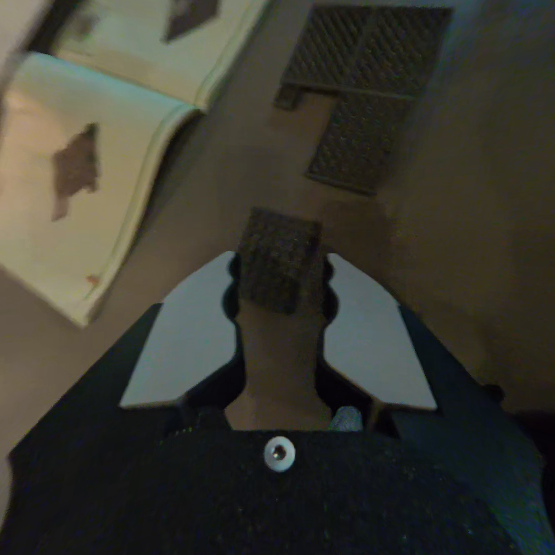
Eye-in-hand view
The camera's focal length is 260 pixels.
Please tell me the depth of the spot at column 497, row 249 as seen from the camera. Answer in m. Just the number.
0.150
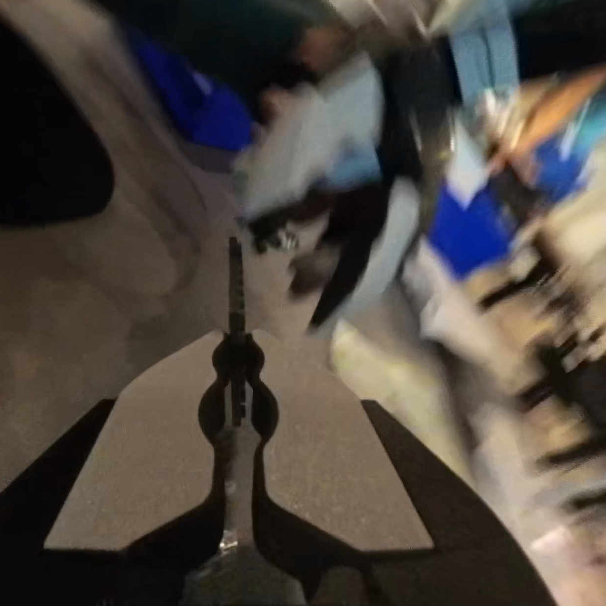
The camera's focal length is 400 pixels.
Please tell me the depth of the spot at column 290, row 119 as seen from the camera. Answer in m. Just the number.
0.158
